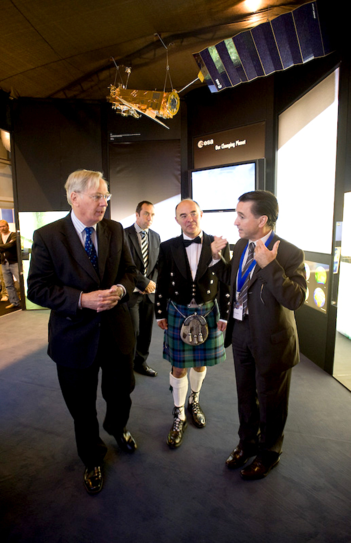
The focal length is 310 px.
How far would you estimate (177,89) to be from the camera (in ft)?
18.6

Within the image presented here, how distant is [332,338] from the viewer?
3314 millimetres

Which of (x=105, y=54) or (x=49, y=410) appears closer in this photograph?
(x=49, y=410)

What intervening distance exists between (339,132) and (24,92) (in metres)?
5.49

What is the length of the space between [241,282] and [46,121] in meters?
5.93

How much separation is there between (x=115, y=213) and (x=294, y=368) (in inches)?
177

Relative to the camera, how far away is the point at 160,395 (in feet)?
9.93

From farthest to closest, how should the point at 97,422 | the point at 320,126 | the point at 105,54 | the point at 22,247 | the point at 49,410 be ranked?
the point at 22,247 → the point at 105,54 → the point at 320,126 → the point at 49,410 → the point at 97,422

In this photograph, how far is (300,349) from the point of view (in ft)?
13.3

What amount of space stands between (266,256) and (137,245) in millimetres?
1938

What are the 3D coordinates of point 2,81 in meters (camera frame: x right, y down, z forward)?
(-2.93, -3.21, 5.30)

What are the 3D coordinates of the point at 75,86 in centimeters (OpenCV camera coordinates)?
(-176, -325, 551)

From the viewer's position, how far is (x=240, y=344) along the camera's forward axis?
1.95 meters

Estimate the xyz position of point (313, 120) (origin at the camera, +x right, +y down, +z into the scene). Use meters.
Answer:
(1.55, -1.69, 3.52)

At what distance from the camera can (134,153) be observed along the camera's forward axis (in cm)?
619

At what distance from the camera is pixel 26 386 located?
3232 mm

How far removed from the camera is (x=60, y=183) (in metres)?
6.31

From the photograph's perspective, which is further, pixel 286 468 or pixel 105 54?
pixel 105 54

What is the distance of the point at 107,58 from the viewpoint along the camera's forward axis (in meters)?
4.63

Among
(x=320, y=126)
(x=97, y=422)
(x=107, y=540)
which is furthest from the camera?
(x=320, y=126)

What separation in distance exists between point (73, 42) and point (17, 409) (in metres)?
4.51

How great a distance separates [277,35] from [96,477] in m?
4.29

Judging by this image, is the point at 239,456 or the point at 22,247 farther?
the point at 22,247
